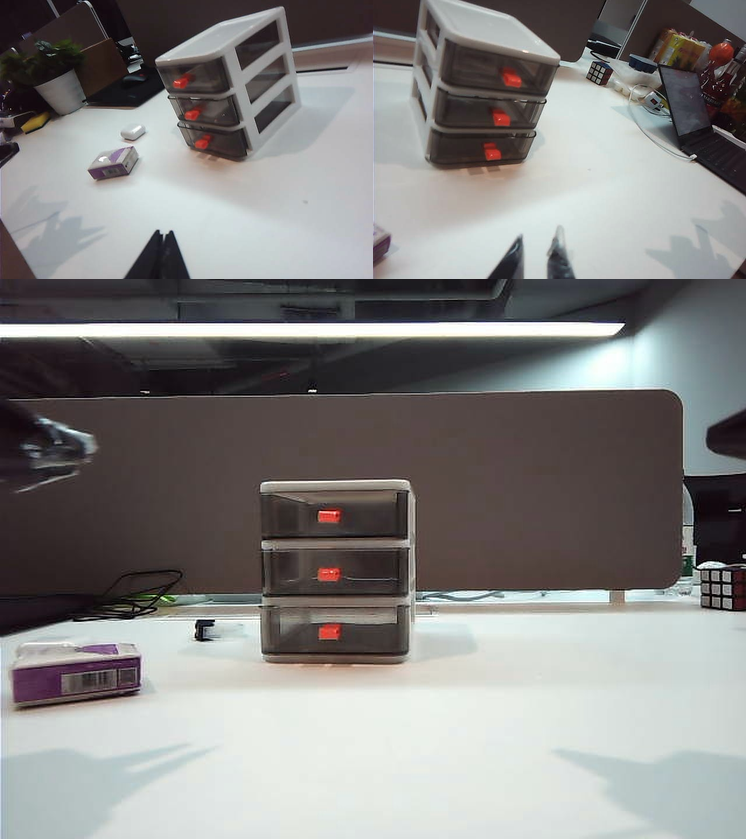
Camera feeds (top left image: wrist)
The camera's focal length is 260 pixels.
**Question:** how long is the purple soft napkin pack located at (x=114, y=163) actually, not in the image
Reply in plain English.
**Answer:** close to 9.1 centimetres

